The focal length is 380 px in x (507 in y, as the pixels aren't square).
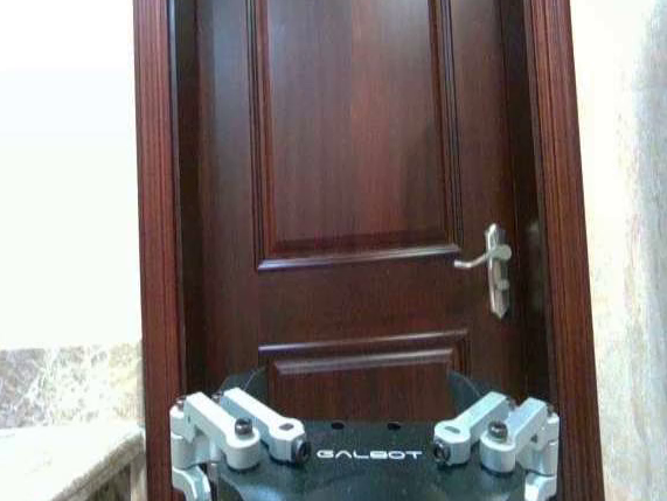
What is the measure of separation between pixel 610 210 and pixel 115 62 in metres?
0.999

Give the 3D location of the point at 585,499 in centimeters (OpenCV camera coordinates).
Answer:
(45.5, 33.6, 67.2)

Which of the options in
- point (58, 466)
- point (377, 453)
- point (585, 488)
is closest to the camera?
point (377, 453)

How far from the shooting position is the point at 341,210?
0.832m

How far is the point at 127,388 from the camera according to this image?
71.2cm

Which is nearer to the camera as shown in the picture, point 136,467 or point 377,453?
point 377,453

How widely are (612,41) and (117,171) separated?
3.249 ft

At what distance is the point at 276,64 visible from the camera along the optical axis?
2.784ft

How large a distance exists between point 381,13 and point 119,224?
0.645 metres

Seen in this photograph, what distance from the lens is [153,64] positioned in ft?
2.465

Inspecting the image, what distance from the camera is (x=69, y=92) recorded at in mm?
775

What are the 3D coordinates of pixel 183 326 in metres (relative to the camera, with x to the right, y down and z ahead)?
(-0.283, 0.107, 0.730)

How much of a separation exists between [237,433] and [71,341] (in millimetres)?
757

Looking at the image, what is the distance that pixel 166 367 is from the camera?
2.337 ft

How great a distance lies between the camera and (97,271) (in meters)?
0.745

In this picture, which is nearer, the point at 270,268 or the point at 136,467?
the point at 136,467

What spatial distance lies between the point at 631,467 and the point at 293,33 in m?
0.936

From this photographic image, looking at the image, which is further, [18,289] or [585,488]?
[18,289]

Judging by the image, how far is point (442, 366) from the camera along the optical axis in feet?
2.653

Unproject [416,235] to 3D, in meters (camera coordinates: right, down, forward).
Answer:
(0.183, -0.026, 0.824)

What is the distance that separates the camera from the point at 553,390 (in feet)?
2.297

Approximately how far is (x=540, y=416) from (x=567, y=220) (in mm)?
669

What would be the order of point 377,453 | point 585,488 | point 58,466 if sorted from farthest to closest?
point 585,488 → point 58,466 → point 377,453
